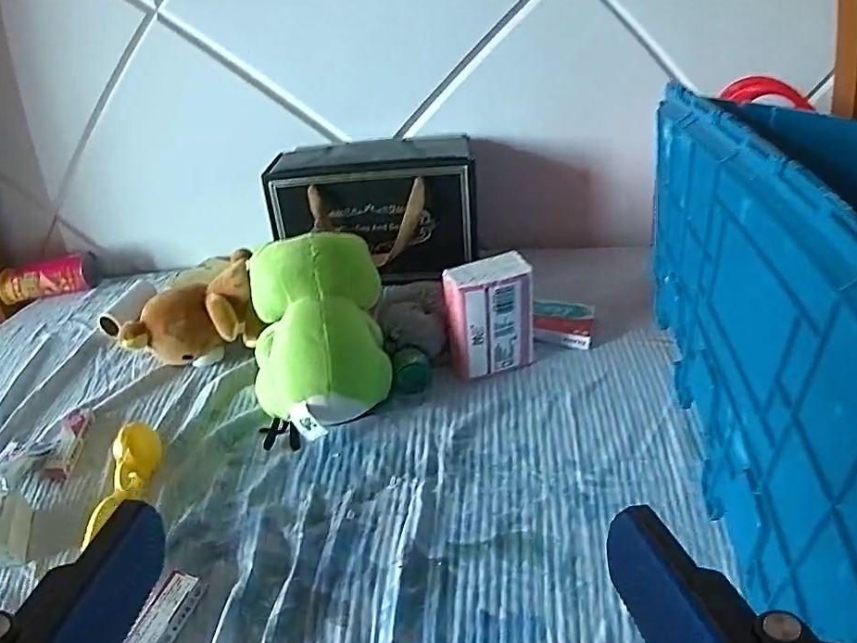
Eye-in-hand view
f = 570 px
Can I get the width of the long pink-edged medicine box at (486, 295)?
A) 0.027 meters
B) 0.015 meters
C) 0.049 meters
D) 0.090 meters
D
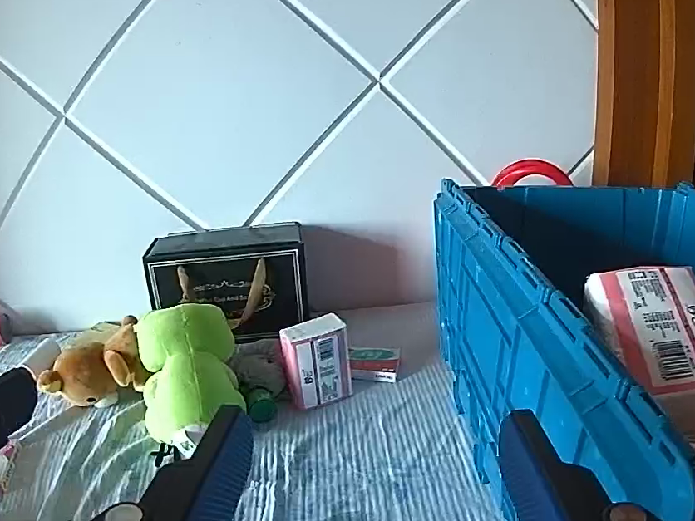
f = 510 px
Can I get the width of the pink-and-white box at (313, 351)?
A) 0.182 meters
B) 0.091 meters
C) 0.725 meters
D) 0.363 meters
B
